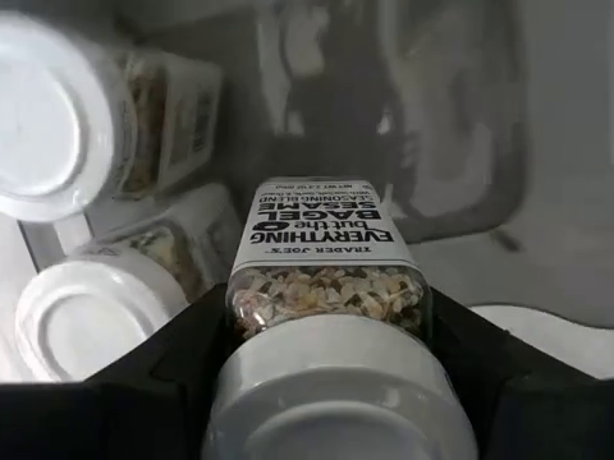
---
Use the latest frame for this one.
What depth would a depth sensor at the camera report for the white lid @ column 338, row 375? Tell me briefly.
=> About 2.2 inches from the camera.
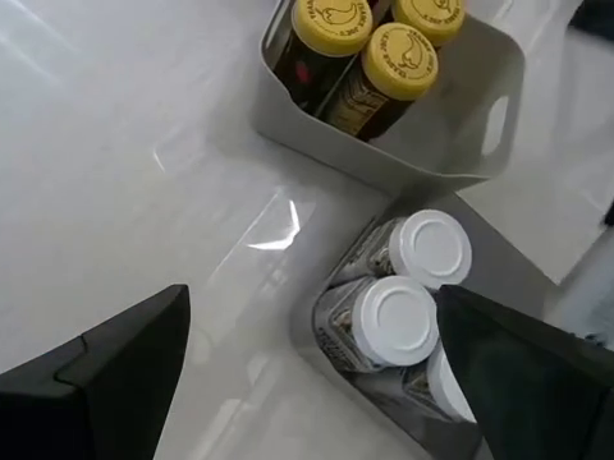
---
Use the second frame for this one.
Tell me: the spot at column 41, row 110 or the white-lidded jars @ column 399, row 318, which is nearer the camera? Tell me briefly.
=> Pretty sure it's the white-lidded jars @ column 399, row 318.
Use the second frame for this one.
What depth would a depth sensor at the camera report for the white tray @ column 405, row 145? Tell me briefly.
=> It's 15.0 inches away.
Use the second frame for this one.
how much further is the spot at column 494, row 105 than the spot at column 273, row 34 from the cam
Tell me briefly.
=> My estimate is 2.3 inches.
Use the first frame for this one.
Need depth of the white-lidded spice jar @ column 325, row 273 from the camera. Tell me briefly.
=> Estimated at 3.1 inches.
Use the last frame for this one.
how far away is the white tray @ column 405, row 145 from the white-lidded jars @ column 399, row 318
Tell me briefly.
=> Just about 8.3 inches.
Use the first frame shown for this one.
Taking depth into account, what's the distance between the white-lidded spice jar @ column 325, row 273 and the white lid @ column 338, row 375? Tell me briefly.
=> Around 1.1 inches, point to point.
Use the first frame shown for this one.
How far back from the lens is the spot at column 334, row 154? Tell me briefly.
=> 7.8 inches, roughly.
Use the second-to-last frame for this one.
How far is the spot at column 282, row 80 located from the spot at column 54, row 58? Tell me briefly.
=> It comes to 4.6 inches.
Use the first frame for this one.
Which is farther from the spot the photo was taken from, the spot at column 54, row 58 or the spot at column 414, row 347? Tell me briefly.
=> The spot at column 54, row 58 sits farther back.
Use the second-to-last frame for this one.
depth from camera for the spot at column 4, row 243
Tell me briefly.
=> Estimated at 8.6 inches.
